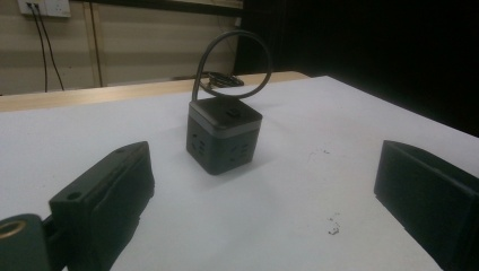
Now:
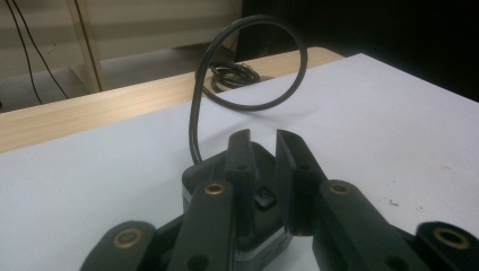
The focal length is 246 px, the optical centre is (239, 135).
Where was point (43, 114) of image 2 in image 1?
[85, 94]
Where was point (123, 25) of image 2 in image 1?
[132, 54]
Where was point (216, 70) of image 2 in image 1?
[211, 75]
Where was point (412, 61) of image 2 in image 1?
[375, 90]
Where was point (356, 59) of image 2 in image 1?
[320, 79]
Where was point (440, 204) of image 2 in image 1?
[357, 155]
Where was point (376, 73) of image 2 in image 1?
[335, 88]
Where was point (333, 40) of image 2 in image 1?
[313, 73]
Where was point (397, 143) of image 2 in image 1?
[338, 125]
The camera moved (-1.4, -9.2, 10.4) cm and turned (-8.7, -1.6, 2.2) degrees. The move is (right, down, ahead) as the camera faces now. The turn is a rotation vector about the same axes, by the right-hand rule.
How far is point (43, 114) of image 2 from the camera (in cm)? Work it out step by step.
In image 1: (85, 94)
Lens distortion: small
Corrected for the turn = (85, 94) rotated by (8.7, 1.6, -2.2) degrees = (87, 61)
Parallax in y = 61 - 114 = -53 px
Pixels from centre = 61 - 135 = -74 px
Depth = (focal length · move down - pixels from centre · move ahead) / parallax = (246 · (-9.2) - (-74) · 10.4) / (-53) = (-2263.2 - (-769.6)) / (-53) = -1493.6 / (-53) = 28.2 cm
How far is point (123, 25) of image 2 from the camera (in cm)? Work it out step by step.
In image 1: (132, 54)
Lens distortion: small
Corrected for the turn = (132, 54) rotated by (8.7, 1.6, -2.2) degrees = (130, 16)
Parallax in y = 16 - 25 = -9 px, too small to triangulate
Depth ≈ 121.5 cm
